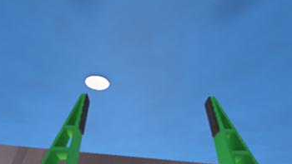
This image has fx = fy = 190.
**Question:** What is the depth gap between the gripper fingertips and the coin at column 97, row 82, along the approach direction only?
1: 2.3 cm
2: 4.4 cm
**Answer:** 2

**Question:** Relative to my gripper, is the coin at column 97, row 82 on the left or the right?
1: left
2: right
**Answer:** 1

